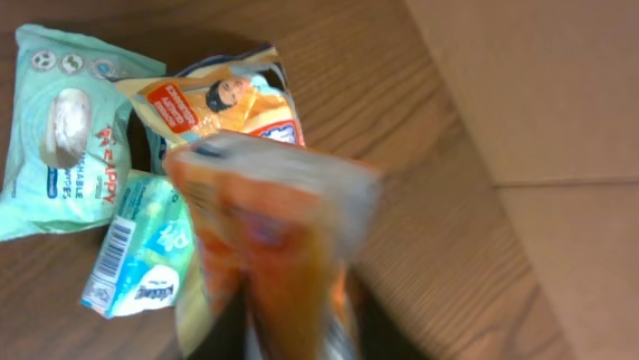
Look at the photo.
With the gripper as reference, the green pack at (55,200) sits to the left.
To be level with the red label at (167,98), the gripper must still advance 12.2 centimetres.
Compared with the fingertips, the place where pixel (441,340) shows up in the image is lower.
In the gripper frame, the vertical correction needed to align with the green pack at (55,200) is 2.1 centimetres down.
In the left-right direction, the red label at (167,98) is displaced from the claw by 6.9 centimetres left.
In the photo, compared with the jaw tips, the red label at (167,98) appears higher.
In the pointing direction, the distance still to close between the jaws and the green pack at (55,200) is 8.7 centimetres.
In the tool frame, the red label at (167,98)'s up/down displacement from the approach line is 2.3 centimetres up.
